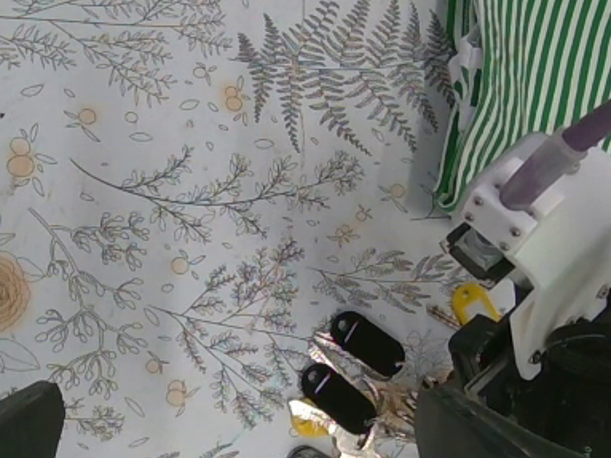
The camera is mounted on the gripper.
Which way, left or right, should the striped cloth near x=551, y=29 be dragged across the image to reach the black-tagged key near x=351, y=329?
left
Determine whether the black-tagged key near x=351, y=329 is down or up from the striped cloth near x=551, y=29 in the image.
down
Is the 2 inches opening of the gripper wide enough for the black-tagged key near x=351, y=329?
yes
